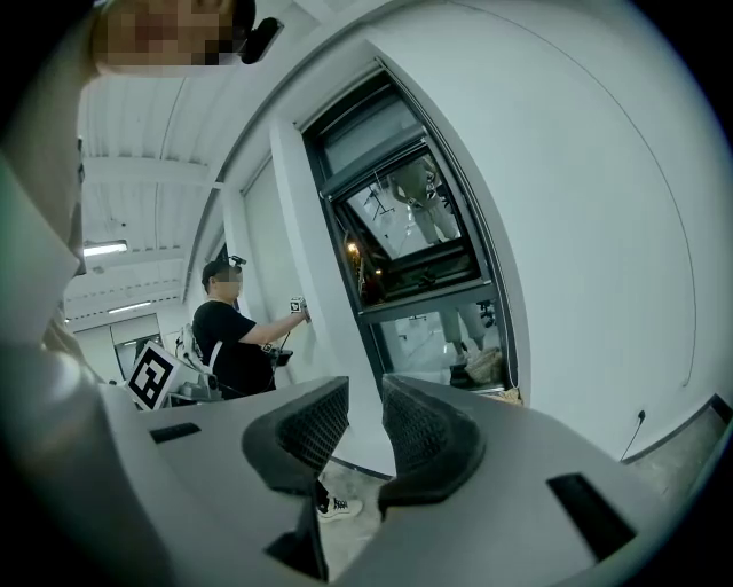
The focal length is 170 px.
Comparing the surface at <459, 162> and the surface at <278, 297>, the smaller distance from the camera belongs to the surface at <459, 162>.
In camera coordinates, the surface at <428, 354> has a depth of 117.6 centimetres.
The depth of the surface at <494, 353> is 93.7 centimetres.
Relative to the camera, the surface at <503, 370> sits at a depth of 82.8 centimetres.
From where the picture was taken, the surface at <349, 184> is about 92.5 centimetres away.
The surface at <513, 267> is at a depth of 42.8 centimetres.
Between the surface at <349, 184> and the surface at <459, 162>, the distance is 60.5 centimetres.
